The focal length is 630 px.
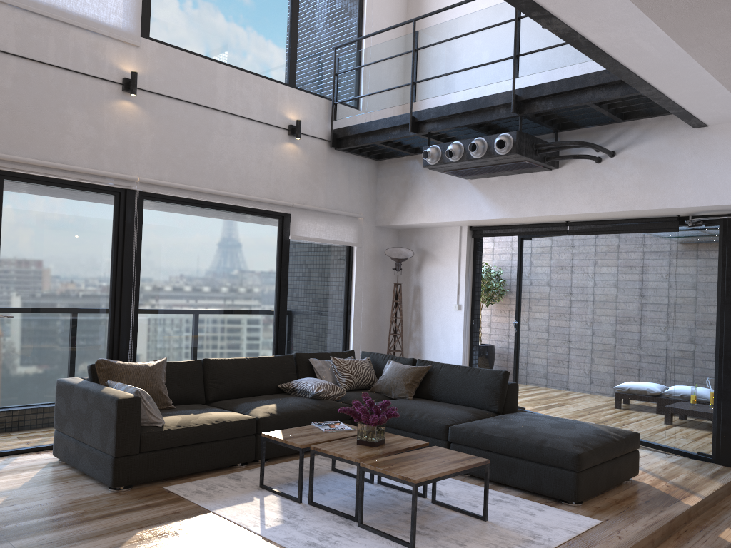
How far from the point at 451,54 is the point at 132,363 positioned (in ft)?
12.3

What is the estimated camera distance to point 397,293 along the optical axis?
7135mm

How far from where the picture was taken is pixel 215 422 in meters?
4.37

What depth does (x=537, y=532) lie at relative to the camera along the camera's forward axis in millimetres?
3469

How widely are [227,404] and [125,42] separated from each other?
301 cm

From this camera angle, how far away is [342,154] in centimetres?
683

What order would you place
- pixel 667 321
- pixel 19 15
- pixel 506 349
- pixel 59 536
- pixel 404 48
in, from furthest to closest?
pixel 506 349
pixel 404 48
pixel 667 321
pixel 19 15
pixel 59 536

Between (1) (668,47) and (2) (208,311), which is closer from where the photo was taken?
(1) (668,47)

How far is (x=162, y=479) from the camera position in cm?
417

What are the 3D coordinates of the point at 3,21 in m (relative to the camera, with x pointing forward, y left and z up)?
(4.45, 2.54, 1.85)

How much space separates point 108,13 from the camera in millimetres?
4973

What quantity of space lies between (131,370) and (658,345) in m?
4.49

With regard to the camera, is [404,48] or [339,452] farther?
[404,48]

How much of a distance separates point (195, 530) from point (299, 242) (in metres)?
3.66

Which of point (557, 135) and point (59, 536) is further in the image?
point (557, 135)

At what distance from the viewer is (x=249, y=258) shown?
240 inches

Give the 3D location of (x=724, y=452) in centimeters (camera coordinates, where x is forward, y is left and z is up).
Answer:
(512, -290, -137)

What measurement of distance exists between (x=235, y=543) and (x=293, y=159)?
408 centimetres

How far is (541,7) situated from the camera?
299 centimetres

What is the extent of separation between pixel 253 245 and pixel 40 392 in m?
2.26

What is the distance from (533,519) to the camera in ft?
12.0

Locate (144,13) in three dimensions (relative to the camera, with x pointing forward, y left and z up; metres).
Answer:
(5.23, 1.82, 2.23)

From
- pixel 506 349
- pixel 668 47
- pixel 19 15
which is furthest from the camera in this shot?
pixel 506 349
